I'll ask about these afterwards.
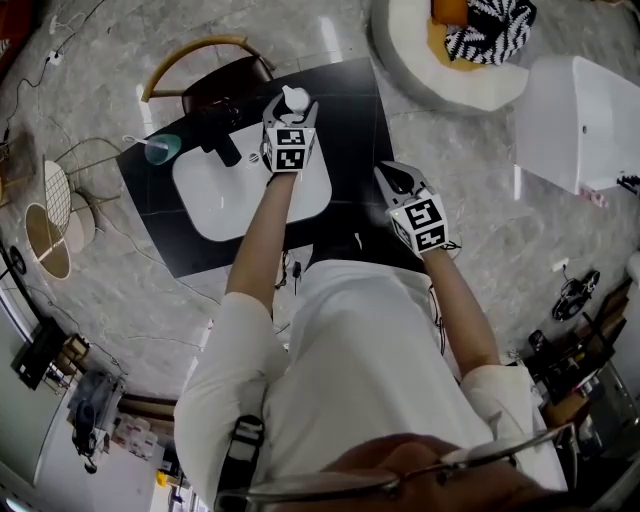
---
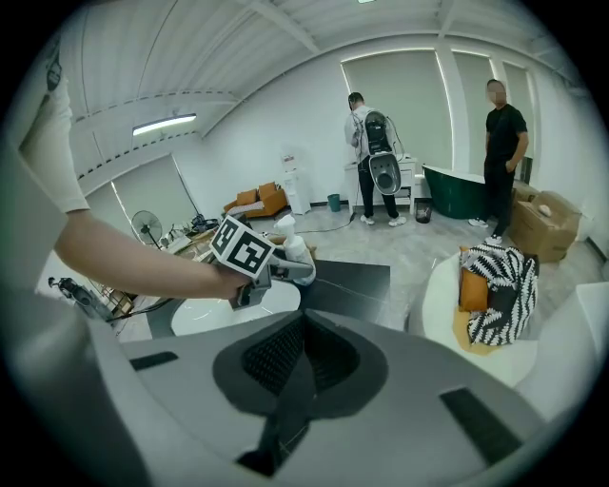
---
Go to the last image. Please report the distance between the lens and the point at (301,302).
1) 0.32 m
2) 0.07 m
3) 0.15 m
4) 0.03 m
1
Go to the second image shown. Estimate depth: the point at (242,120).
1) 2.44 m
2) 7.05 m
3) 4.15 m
1
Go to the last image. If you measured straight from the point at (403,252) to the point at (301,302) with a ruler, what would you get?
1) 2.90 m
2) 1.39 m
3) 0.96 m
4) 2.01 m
2
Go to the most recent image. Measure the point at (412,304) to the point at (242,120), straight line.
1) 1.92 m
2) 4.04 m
2
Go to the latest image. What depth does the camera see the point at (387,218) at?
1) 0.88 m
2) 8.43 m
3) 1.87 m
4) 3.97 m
3
